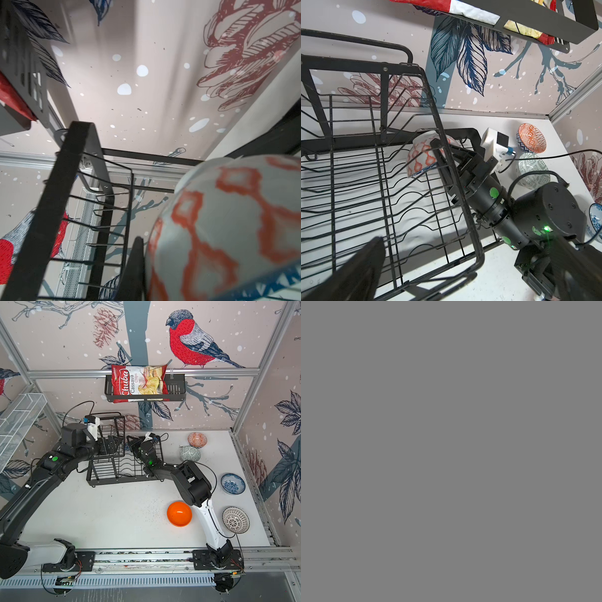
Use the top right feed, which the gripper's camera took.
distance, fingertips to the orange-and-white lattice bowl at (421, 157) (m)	0.203
